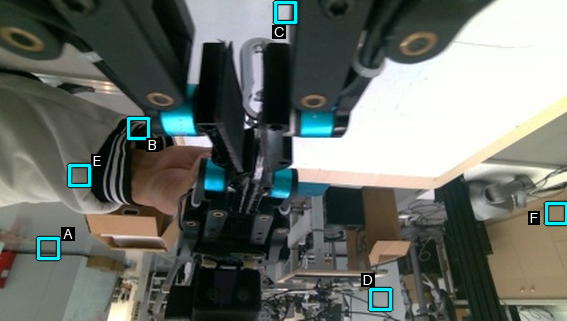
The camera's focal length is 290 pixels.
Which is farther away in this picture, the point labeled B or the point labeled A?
The point labeled A.

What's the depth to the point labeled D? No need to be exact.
About 3.7 m.

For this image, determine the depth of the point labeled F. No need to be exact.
About 2.4 m.

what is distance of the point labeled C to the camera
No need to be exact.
About 0.3 m.

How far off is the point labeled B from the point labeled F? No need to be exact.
About 3.2 m.

